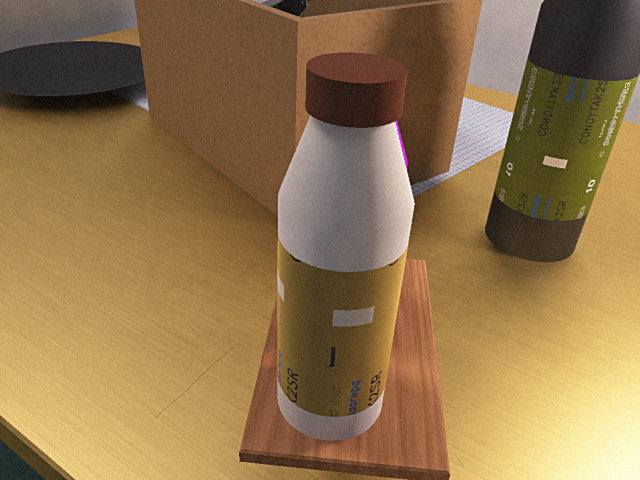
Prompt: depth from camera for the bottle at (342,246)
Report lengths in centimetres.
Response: Roughly 17.3cm

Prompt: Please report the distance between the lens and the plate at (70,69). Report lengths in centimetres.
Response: Roughly 78.8cm

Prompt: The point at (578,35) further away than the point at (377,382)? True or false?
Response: True

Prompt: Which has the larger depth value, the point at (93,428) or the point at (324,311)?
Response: The point at (93,428)

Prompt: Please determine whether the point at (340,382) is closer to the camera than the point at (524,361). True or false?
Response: True

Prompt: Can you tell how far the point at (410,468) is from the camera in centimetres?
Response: Roughly 21.8cm

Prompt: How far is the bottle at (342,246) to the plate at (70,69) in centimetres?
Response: Roughly 75.4cm

